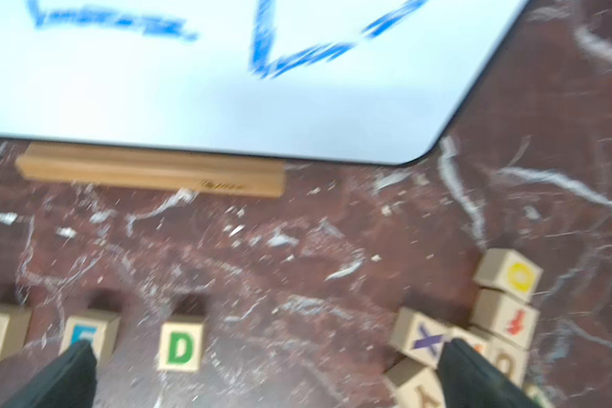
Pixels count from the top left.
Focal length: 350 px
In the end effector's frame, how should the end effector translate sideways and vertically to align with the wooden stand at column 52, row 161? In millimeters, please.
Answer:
Move 155 mm left and 26 mm down.
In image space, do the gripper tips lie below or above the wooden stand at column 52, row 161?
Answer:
In the shot, the gripper tips are below the wooden stand at column 52, row 161.
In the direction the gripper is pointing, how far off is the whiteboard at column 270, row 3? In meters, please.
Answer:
0.129 m along the approach axis.
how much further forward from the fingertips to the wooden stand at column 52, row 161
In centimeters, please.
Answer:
I'd say 15.8 cm.
